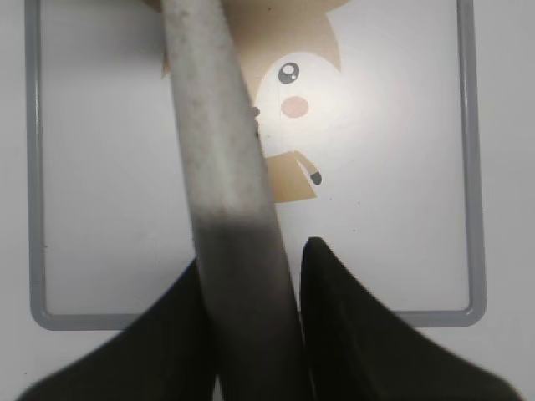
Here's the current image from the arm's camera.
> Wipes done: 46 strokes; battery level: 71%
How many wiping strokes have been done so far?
46 strokes
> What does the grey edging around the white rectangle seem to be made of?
Probably plastic
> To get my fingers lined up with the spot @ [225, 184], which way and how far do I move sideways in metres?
left 0.009
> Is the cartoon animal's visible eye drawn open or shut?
Drawn open
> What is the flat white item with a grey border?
It is a flat rectangular board or tray with a cartoon animal printed on it.
